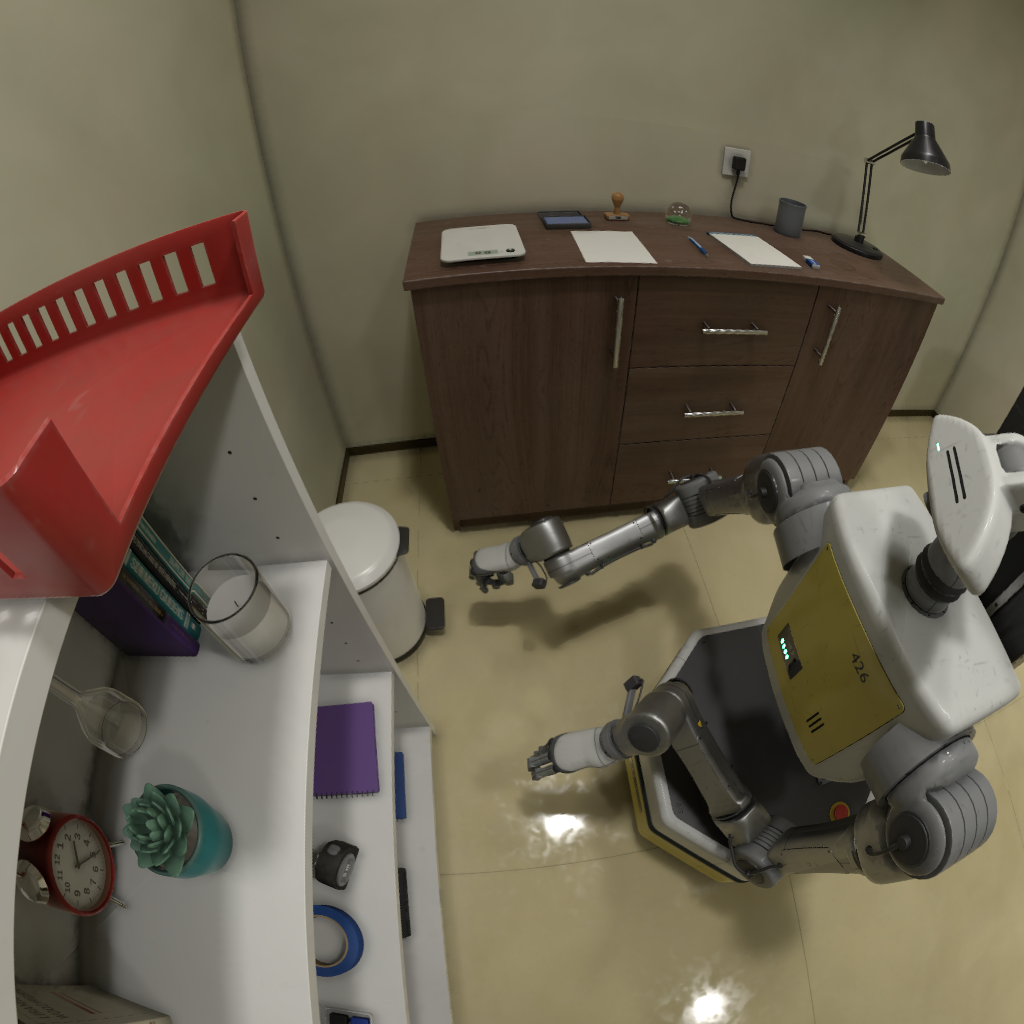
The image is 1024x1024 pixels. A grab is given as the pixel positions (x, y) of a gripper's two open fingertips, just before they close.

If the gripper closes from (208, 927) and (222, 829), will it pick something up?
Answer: No

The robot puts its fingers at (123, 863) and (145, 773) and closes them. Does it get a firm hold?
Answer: No

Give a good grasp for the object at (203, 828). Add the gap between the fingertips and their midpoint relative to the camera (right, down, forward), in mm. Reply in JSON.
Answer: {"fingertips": [[169, 881], [175, 778]], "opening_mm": 90, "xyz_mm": [-274, 255, 286]}

